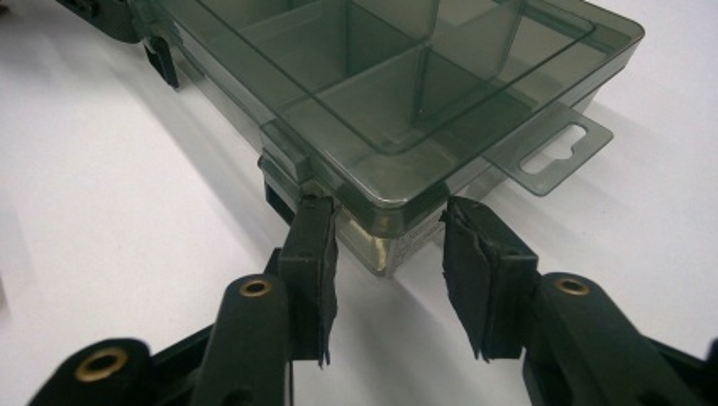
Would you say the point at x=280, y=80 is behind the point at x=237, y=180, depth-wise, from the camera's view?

No.

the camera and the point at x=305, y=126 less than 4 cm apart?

No.

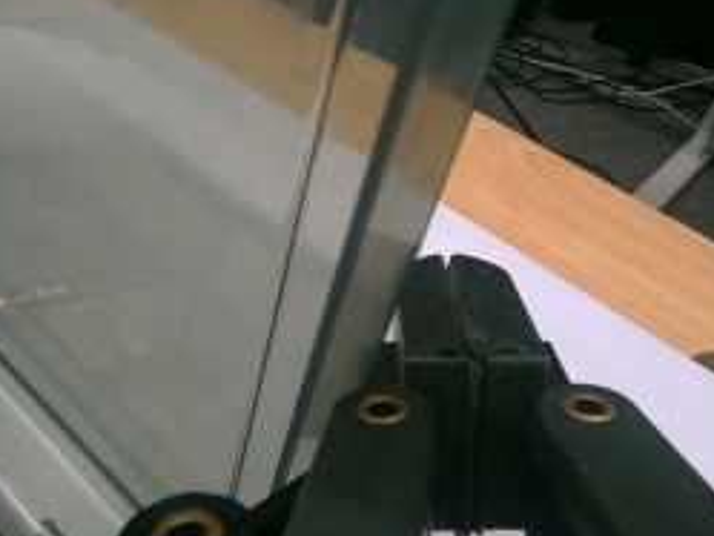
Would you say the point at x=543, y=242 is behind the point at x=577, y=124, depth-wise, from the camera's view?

No.

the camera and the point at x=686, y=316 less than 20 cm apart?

No.

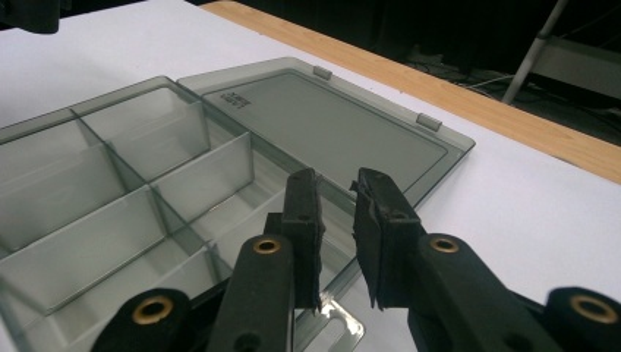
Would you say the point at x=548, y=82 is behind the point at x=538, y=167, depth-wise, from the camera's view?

Yes.

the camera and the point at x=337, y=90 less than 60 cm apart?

Yes.

